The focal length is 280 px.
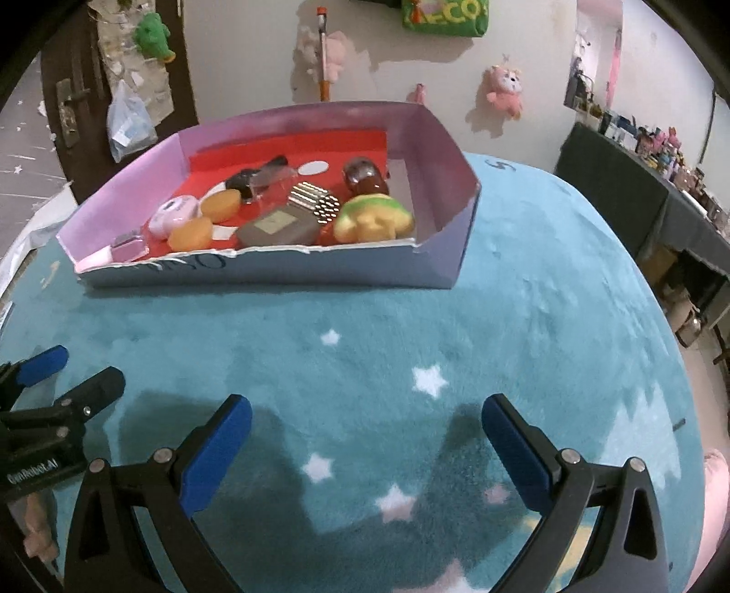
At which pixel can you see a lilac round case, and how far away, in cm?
(176, 215), 18.5 cm

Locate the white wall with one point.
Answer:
(532,45)

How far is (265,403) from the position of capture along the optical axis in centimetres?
11.8

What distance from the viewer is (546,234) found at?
200 mm

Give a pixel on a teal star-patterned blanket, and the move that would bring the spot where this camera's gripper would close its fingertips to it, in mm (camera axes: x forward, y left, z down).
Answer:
(502,319), offset (16, -77, -35)

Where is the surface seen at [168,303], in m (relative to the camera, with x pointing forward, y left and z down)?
(0.155, 0.133, -0.009)

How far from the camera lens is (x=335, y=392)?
12.2 centimetres

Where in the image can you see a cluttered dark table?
(639,183)

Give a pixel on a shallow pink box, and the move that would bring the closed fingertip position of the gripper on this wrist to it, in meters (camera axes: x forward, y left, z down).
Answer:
(274, 269), offset (0.011, 0.049, -0.061)

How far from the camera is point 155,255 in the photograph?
0.18m

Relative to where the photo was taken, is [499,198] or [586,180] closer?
[499,198]

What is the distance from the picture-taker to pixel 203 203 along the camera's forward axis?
7.86 inches

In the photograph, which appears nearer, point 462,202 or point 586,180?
point 462,202

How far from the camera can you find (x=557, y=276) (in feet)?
0.55

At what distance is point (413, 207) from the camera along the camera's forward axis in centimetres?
21.4

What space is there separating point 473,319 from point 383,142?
0.750 ft

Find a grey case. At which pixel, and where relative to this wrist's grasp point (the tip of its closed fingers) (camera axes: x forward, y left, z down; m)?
(278, 228), offset (0.034, 0.055, -0.091)

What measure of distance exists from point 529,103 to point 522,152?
264 millimetres

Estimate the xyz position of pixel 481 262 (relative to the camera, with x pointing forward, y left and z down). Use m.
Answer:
(0.174, -0.078, -0.036)

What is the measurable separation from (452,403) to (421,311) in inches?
2.09

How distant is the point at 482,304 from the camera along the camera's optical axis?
0.498 ft

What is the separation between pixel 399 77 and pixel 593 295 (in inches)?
46.52

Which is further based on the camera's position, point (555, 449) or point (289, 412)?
point (289, 412)
